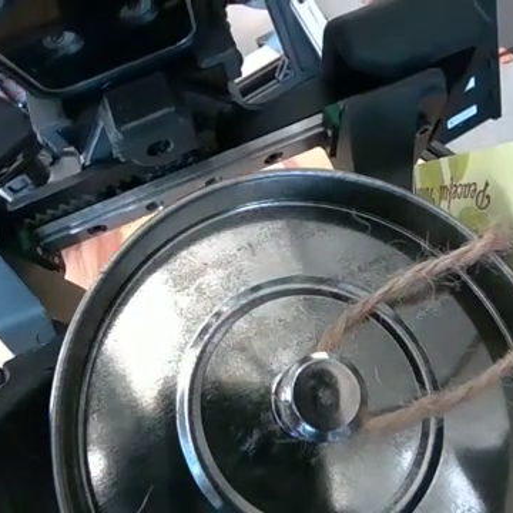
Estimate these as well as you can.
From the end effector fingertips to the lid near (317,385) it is 4.1 centimetres.
